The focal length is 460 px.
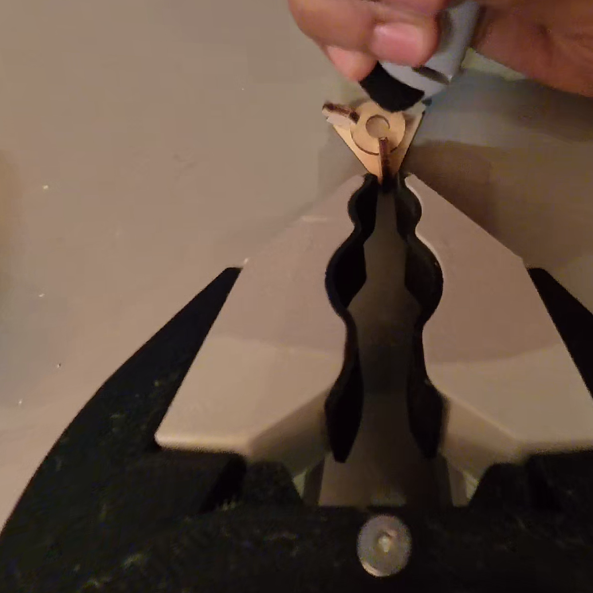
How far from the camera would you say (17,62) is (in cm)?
17.7

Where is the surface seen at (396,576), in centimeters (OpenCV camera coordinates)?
(1.2, 3.0, 5.4)

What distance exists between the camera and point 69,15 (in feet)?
0.574

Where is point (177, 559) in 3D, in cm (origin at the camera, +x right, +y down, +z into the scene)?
(-1.1, 2.7, 5.7)

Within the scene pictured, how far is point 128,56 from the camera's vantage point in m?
0.169

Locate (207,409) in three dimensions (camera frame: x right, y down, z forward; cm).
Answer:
(-1.1, 1.6, 7.6)

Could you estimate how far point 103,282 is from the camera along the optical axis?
16.4 centimetres

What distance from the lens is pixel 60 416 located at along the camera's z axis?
0.163 metres

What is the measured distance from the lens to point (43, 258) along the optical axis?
0.169 m

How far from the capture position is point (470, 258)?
94 mm

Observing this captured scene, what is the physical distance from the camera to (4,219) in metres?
0.173

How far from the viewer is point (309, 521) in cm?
5.7

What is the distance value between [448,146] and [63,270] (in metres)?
0.131
